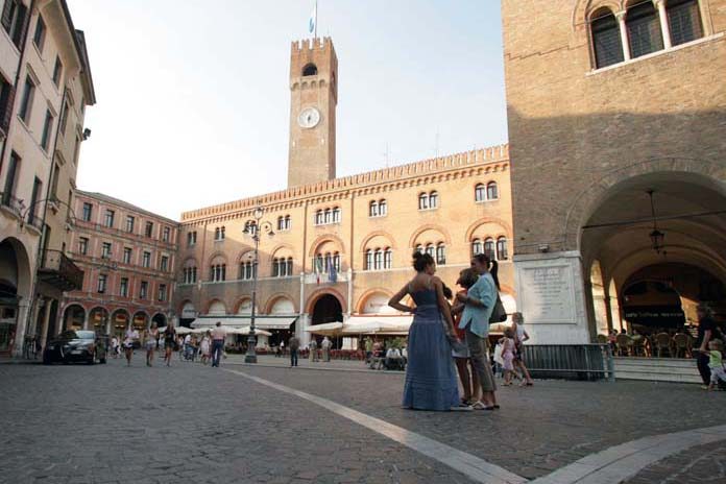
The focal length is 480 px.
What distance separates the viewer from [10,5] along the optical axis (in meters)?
14.1

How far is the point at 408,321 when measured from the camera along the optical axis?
2734cm

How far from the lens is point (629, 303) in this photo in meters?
27.1

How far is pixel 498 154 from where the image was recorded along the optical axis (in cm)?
2820

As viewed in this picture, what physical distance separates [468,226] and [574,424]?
2445 centimetres

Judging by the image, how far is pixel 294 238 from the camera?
3544 cm

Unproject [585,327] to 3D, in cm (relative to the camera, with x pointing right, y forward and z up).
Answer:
(579, 1238, -221)

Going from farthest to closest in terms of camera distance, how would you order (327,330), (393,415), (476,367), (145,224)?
(145,224), (327,330), (476,367), (393,415)

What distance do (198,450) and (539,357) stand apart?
1104cm

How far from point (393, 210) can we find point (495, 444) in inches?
1117

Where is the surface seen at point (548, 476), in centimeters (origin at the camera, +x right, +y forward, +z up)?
(102, 263, -129)

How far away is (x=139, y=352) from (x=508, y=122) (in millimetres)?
30714

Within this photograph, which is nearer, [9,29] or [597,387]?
[597,387]

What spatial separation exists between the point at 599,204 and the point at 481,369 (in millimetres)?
9504

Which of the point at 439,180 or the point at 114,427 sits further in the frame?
the point at 439,180

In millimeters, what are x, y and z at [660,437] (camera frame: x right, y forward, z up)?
(2468, 3945, -1621)

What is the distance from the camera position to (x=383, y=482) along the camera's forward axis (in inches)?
99.5

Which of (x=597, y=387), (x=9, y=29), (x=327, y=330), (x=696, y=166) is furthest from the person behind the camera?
(x=327, y=330)

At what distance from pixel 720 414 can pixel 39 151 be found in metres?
20.0

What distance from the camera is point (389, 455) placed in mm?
3111

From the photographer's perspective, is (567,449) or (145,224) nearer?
(567,449)

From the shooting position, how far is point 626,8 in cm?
1360

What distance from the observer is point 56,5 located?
1631 cm
